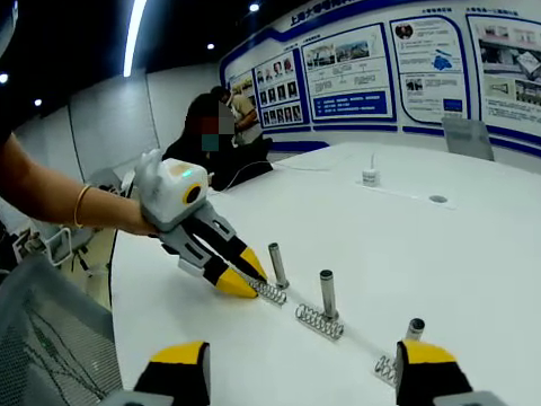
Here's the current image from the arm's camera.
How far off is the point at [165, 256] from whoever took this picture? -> About 0.410 m from the camera.
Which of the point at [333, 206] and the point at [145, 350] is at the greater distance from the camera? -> That's the point at [333, 206].
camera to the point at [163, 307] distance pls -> 0.274 m, roughly.
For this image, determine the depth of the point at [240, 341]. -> That's 0.206 m.
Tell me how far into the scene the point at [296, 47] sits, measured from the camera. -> 2.638 m or so.
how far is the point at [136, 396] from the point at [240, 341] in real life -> roughly 0.174 m
